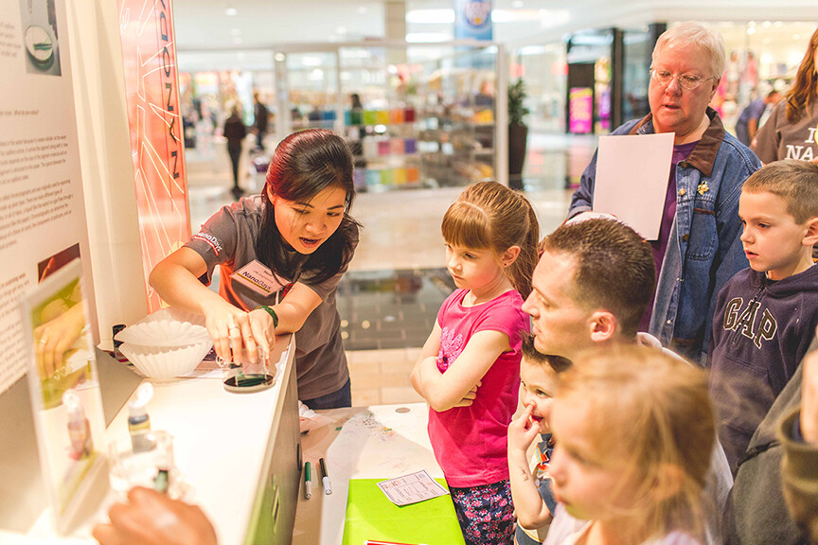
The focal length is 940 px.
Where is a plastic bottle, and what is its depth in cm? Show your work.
Pixel: (140, 419)
Edge pixels: (139, 451), (141, 384)
Apparent span = √((141 − 139)² + (451 − 384)²) = 67 px
Actual span ≈ 9.1 cm
Distance = focal length × actual span ÷ apparent span = 940 × 9.1 ÷ 67 = 127.7 cm
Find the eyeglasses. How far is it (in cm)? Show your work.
Pixel: (681, 78)
Edge pixels: (650, 75), (715, 79)
Apparent span = √((715 − 650)² + (79 − 75)²) = 65 px
Actual span ≈ 14.2 cm
Distance = focal length × actual span ÷ apparent span = 940 × 14.2 ÷ 65 = 205.4 cm
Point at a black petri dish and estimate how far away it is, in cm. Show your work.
Pixel: (248, 383)
Edge pixels: (224, 386), (272, 380)
Apparent span = √((272 − 224)² + (386 − 380)²) = 48 px
Actual span ≈ 7.7 cm
Distance = focal length × actual span ÷ apparent span = 940 × 7.7 ÷ 48 = 150.8 cm
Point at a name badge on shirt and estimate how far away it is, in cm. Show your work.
Pixel: (258, 278)
Edge pixels: (236, 271), (285, 286)
Apparent span = √((285 − 236)² + (286 − 271)²) = 51 px
Actual span ≈ 10.4 cm
Distance = focal length × actual span ÷ apparent span = 940 × 10.4 ÷ 51 = 191.7 cm
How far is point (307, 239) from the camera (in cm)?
180.9
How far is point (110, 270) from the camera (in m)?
1.813
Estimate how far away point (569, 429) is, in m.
1.188
